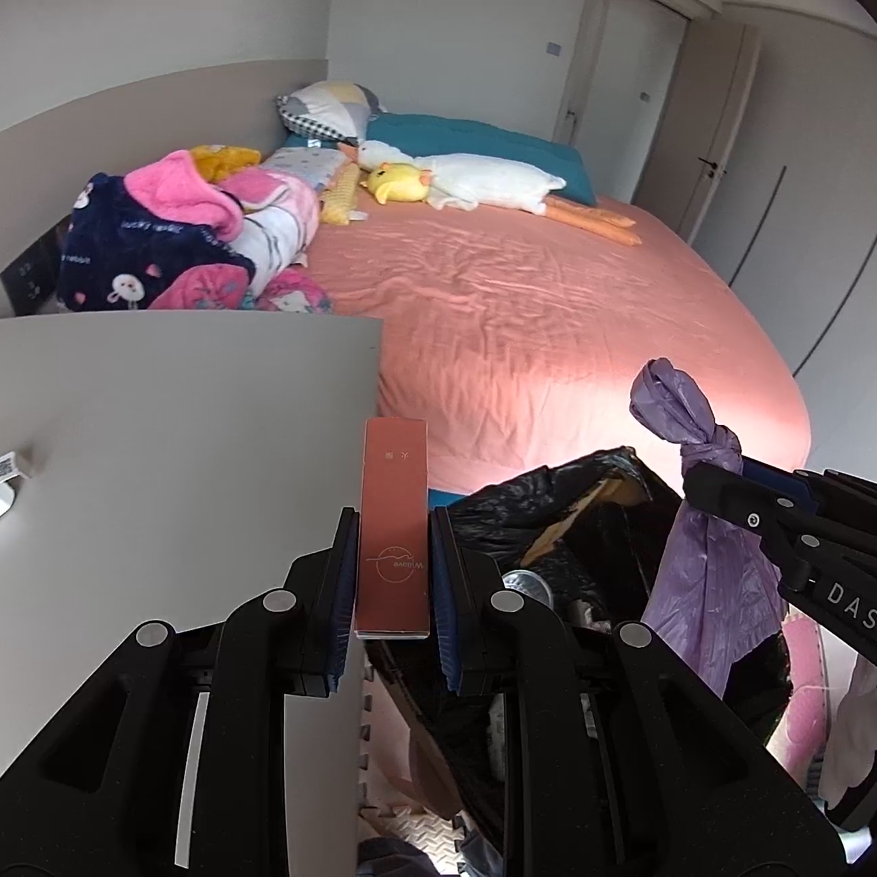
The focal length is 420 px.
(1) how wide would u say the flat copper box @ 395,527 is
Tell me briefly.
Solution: Width-wise, the flat copper box @ 395,527 comes in at 1.8 cm.
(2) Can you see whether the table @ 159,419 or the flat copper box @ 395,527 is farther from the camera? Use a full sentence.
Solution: As for the table @ 159,419 and the flat copper box @ 395,527, the farther away is the table.
